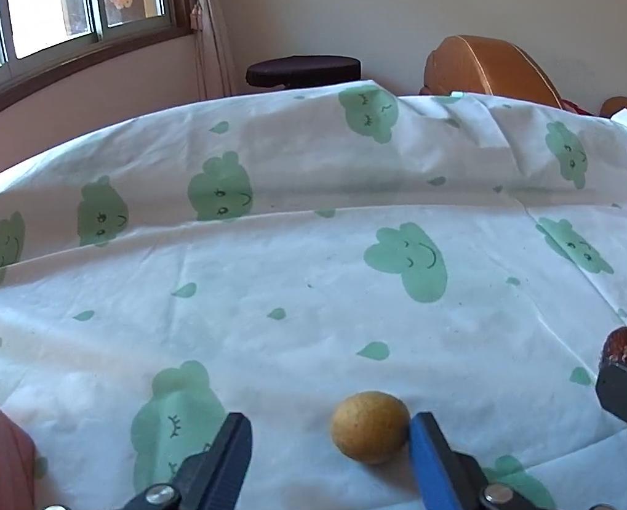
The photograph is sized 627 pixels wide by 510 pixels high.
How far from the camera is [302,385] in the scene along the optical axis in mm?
144

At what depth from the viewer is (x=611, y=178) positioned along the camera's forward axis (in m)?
0.27

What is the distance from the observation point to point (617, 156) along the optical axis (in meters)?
0.28

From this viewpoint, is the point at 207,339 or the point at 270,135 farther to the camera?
the point at 270,135

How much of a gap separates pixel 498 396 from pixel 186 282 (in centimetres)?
16.6

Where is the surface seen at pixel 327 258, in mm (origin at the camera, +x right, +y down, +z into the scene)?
(7, 2, 208)

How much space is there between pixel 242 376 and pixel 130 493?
68mm

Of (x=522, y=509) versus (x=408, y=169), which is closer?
(x=522, y=509)

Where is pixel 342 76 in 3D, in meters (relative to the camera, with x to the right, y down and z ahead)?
(0.133, -0.907, 1.745)

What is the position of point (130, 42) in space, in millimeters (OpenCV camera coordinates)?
(-817, -1002, 1366)

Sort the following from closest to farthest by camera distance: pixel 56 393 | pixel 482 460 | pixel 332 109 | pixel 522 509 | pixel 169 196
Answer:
pixel 522 509
pixel 482 460
pixel 56 393
pixel 169 196
pixel 332 109

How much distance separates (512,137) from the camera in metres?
0.27

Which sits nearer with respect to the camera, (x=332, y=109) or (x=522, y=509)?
(x=522, y=509)

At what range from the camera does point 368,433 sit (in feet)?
0.35

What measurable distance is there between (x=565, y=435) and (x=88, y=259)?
0.29 m

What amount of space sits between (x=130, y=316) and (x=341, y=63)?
1908 mm

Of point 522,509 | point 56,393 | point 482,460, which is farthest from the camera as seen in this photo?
point 56,393

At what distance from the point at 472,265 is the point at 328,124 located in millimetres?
141

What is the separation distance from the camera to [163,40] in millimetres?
1600

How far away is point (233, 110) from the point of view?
0.866ft

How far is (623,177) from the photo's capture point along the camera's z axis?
0.27 meters

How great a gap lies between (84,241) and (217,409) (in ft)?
0.58

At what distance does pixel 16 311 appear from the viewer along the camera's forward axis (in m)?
0.19
